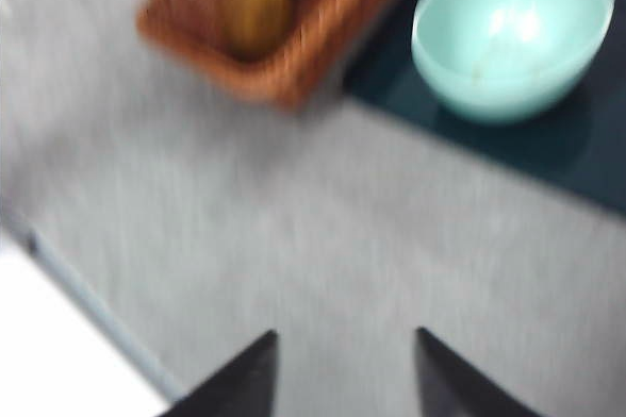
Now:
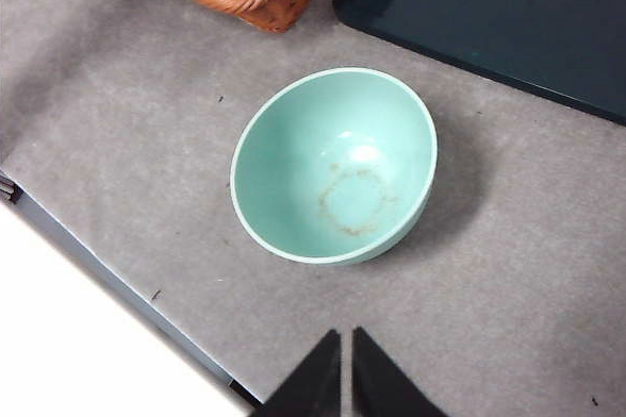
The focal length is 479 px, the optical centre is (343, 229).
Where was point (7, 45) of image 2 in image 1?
[43, 108]
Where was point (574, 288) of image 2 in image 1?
[565, 377]
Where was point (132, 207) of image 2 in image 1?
[148, 271]
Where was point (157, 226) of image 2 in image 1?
[170, 290]
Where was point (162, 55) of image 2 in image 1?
[184, 126]
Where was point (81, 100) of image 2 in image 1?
[108, 165]
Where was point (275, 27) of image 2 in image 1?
[289, 106]
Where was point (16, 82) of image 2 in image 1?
[49, 144]
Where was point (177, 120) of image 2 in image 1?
[195, 189]
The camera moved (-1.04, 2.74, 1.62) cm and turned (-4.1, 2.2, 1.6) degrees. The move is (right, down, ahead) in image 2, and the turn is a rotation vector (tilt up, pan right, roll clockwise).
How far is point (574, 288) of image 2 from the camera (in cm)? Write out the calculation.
In image 1: (565, 377)
Lens distortion: small
With the camera's turn undone = (565, 377) rotated by (4.1, -2.2, -1.6) degrees = (543, 332)
Disparity in y = 332 - 288 = 44 px
Pixels from centre = 332 - 229 = 103 px
Depth = (focal length * move down - pixels from centre * move ahead) / disparity = (479 * 2.74 - 103 * 1.62) / 44 = (1312.46 - 166.86) / 44 = 1145.6 / 44 = 26.0 cm
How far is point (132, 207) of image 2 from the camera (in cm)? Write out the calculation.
In image 1: (148, 271)
Lens distortion: small
With the camera's turn undone = (148, 271) rotated by (4.1, -2.2, -1.6) degrees = (128, 243)
Disparity in y = 243 - 207 = 36 px
Pixels from centre = 243 - 229 = 14 px
Depth = (focal length * move down - pixels from centre * move ahead) / disparity = (479 * 2.74 - 14 * 1.62) / 36 = (1312.46 - 22.68) / 36 = 1289.78 / 36 = 35.8 cm
